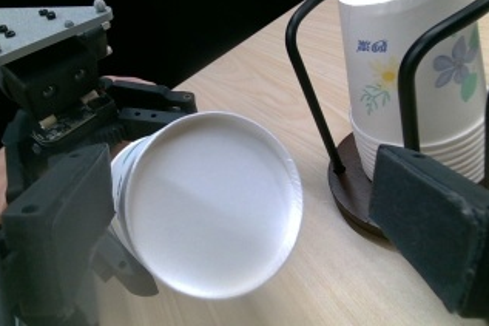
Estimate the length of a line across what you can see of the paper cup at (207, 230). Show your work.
Actual span ≈ 5.1 cm
Endpoints: (205, 113), (209, 297)
Apparent span = √((209 - 205)² + (297 - 113)²) = 184 px
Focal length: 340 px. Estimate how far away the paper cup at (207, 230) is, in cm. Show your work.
Depth = focal length · actual span / apparent span = 340 · 5.1 / 184 = 9.4 cm
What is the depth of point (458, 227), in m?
0.07
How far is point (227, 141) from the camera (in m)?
0.10
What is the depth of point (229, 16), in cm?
78.7
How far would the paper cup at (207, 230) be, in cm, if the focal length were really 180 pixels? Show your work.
Depth = focal length · actual span / apparent span = 180 · 5.1 / 184 = 5.0 cm
